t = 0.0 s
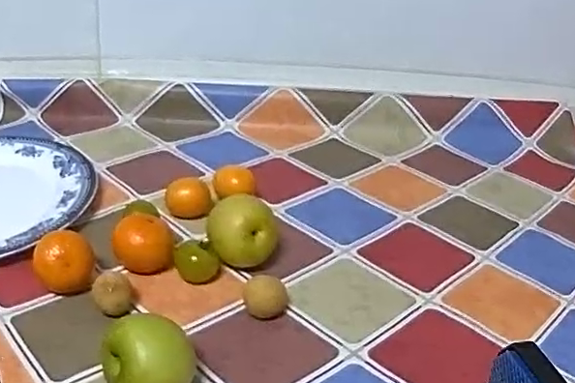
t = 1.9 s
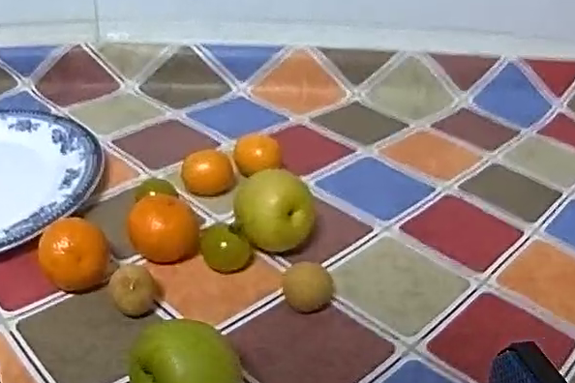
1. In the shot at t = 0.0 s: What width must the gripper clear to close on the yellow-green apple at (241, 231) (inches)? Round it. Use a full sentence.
The width across the yellow-green apple at (241, 231) works out to 2 in.
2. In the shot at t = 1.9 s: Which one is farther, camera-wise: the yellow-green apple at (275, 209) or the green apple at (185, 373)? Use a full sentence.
Between the yellow-green apple at (275, 209) and the green apple at (185, 373), the greater distance from the camera belongs to the yellow-green apple.
